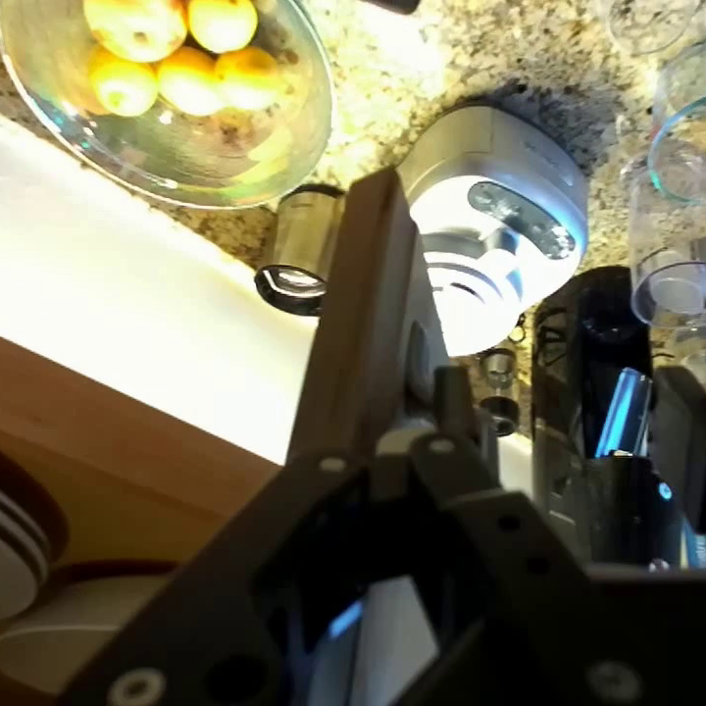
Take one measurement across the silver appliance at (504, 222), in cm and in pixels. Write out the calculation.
True size: about 21.6 cm
Edges: (473, 106), (528, 308)
Size in the image = sqrt((528 - 473)^2 + (308 - 106)^2) = 209 px
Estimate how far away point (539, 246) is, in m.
0.720
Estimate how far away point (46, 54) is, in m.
0.645
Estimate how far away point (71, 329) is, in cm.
68.8
